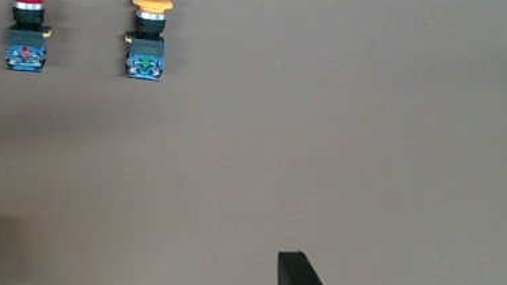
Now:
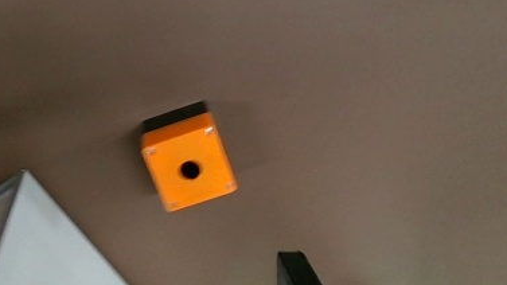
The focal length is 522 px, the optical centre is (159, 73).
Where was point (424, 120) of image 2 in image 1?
[190, 255]
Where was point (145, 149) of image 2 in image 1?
out of view
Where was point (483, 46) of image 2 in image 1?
[247, 191]
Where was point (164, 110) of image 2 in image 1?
out of view
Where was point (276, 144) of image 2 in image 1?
[41, 263]
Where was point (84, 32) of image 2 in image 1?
out of view
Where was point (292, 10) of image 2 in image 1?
[62, 134]
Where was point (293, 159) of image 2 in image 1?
[59, 280]
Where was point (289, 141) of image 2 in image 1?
[55, 262]
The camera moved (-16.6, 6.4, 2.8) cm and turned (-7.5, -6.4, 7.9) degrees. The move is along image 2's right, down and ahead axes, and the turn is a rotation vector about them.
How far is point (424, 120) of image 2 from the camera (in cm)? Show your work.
Match in image 1: (190, 255)
Lens distortion: small
Without the rotation = (190, 255) rotated by (7.5, 6.4, -7.9) degrees = (267, 174)
Disparity in x = 267 − 424 = -157 px
Pixels from centre = 267 − 159 = 108 px
Depth = (focal length × move right − pixels from centre × move ahead) / disparity = (522 × (-16.6) − 108 × 2.8) / (-157) = (-8665.2 − 302.4) / (-157) = -8967.6 / (-157) = 57.1 cm
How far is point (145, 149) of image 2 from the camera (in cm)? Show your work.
Match in image 1: out of view, so can't triangulate
Estimated depth ≈ 49.8 cm
